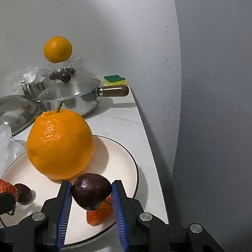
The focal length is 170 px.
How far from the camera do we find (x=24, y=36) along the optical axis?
54.0cm

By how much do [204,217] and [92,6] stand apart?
786 mm

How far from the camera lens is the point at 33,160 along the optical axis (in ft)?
0.602

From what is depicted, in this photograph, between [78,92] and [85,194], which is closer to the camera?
[85,194]

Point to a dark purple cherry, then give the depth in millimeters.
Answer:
(91, 191), 107 millimeters

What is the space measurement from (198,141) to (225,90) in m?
0.176

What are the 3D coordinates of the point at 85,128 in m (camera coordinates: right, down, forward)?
(-0.050, 0.003, 0.202)

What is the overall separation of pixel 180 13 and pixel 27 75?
1.757 ft

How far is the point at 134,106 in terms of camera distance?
0.439 m

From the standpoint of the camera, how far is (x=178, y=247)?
63 millimetres

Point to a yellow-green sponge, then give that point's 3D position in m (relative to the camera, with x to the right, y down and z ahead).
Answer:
(114, 79), at (-0.036, -0.168, 0.600)

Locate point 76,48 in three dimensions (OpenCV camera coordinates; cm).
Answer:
(-18.1, -31.3, 59.9)

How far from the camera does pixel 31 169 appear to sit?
0.225 meters

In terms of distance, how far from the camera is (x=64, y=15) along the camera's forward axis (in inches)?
20.74

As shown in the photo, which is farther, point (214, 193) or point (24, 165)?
point (214, 193)

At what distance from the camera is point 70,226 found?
15.1 centimetres

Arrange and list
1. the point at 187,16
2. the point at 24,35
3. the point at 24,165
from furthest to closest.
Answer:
the point at 24,35 > the point at 187,16 > the point at 24,165

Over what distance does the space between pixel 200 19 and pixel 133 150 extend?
31.6cm

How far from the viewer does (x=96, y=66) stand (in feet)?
2.111
